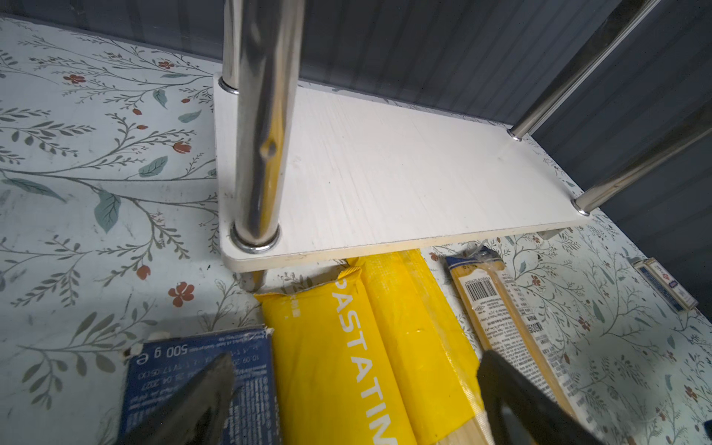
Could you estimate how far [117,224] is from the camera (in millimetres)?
193

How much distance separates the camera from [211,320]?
0.18 m

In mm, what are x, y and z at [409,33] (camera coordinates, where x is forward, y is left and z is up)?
(461, -99, 327)

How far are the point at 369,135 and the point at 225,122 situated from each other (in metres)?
0.14

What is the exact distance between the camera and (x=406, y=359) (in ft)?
0.63

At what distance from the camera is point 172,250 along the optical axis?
19.7 centimetres

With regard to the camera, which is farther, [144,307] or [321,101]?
[321,101]

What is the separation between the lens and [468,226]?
0.25 m

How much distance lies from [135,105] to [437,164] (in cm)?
33.4

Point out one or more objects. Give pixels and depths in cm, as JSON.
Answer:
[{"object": "lettered yellow bag", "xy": [327, 366], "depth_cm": 16.6}, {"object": "narrow blue box", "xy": [200, 358], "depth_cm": 13.9}, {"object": "plain yellow bag", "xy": [416, 327], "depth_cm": 20.6}]

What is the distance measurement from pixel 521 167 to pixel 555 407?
389 millimetres

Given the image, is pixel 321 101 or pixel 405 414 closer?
pixel 405 414

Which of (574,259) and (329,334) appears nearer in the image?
(329,334)

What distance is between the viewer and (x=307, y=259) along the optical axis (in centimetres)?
17.2

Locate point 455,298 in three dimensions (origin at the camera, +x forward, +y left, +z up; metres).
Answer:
(0.276, -0.110, -0.079)

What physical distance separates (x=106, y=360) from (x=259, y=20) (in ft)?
0.64

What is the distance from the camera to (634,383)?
0.986ft

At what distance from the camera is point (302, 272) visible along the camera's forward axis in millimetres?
228
